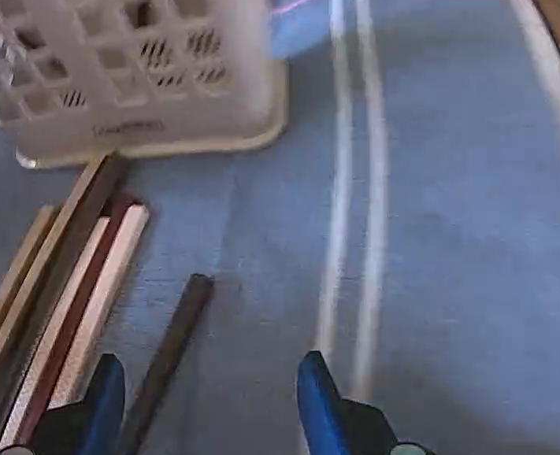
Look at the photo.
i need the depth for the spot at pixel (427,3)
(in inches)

~9.4 inches

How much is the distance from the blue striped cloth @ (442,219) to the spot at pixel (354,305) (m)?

~0.047 meters

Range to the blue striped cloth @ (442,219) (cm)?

~17.3 centimeters

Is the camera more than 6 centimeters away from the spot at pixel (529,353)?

yes

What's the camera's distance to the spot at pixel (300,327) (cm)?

~15.9 centimeters

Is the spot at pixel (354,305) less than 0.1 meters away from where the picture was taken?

no

